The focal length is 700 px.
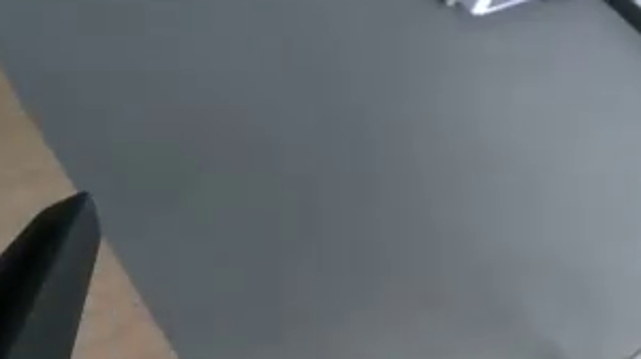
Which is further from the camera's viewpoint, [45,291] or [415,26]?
[415,26]

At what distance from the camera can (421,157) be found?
1.590 meters

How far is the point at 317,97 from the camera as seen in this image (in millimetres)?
1593

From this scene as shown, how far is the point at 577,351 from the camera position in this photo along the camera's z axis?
1.401 m

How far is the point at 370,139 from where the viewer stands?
157.0 centimetres

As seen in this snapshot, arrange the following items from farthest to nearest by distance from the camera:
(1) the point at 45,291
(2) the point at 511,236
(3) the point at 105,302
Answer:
(2) the point at 511,236, (3) the point at 105,302, (1) the point at 45,291

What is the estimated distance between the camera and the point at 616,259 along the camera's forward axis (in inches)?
62.40

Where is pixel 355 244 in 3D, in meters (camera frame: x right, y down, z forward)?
(0.066, 0.131, 1.386)

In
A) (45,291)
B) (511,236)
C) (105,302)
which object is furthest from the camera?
(511,236)

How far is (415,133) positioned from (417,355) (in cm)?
55.6

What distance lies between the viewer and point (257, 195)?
1373mm

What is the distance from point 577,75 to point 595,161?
28.8cm

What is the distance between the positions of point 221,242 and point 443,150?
1.984 ft

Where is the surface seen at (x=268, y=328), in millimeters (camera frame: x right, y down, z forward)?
(-97, 266, 1221)

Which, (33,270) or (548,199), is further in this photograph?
(548,199)

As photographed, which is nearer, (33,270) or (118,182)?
(33,270)

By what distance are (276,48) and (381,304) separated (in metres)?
0.666

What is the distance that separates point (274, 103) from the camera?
153.3cm

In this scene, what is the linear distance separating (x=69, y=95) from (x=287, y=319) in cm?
61.1

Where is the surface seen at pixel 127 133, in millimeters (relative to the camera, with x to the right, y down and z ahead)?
(-380, -89, 1356)

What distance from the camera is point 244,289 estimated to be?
124.6cm

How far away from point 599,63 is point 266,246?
3.931ft

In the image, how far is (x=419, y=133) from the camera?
5.352 ft
